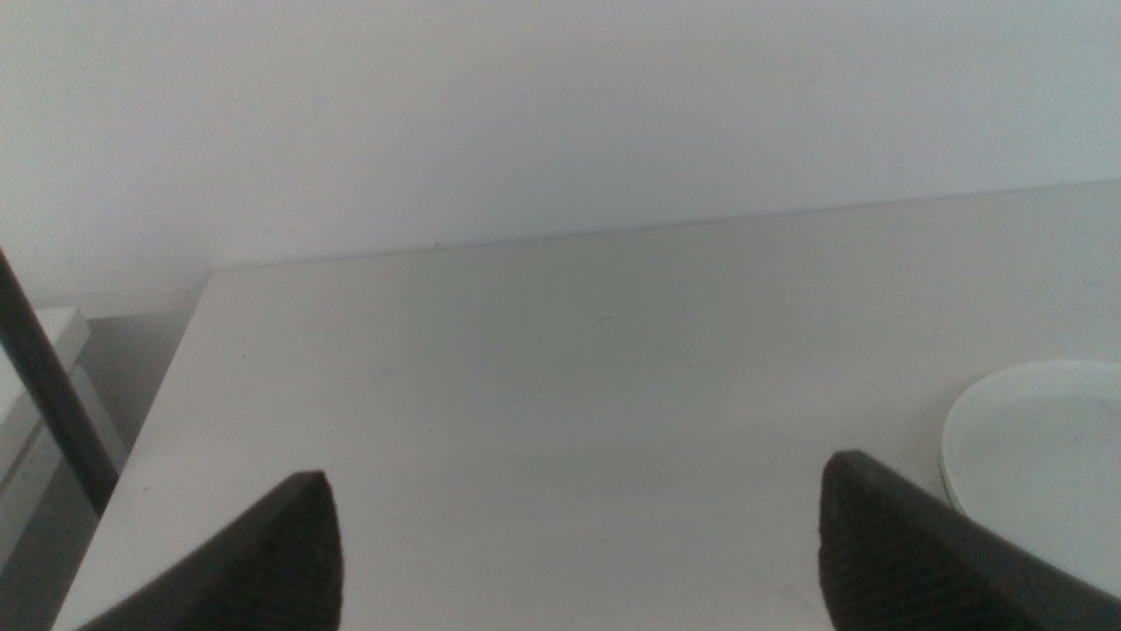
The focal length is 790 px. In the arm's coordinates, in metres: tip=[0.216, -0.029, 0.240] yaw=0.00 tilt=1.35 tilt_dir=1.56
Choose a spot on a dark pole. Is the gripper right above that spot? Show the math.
Dark pole: pixel (25, 340)
Spot straight below the gripper: below the picture
Offset right in the picture ≈ -0.262 m
Offset up in the picture ≈ 0.235 m
Picture right, in the arm's axes = (cos(yaw), sin(yaw)) = (cos(0.00), sin(0.00)) = (1.000, 0.000)
Picture up, in the arm's axes = (-sin(yaw), cos(yaw)) = (0.000, 1.000)
Move = offset right × picture right + offset up × picture up = -0.262 × (1.000, 0.000) + 0.235 × (0.000, 1.000) = (-0.262, 0.235) m
Goal = tip + move = (0.216, -0.029) + (-0.262, 0.235) = (-0.046, 0.206) m
Length of the move = √((-0.262)² + 0.235²) = 0.352 m
Lined up (within 0.02 m)? 0.352 ≥ 0.02, so no
